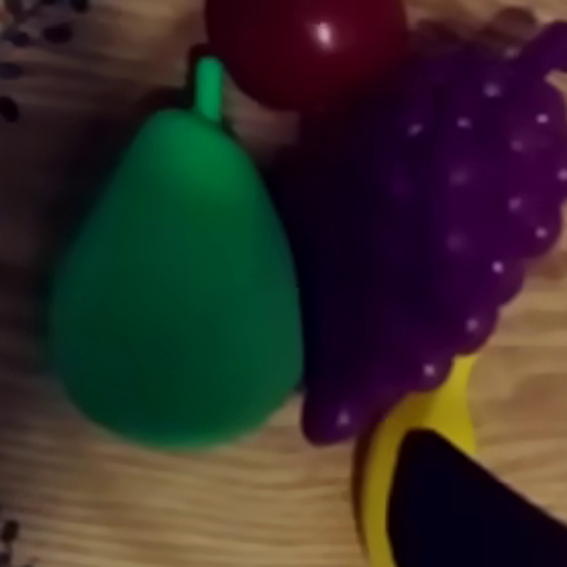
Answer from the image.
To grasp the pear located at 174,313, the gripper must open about 5.7 cm.
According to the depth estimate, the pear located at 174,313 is 17.5 cm from the camera.
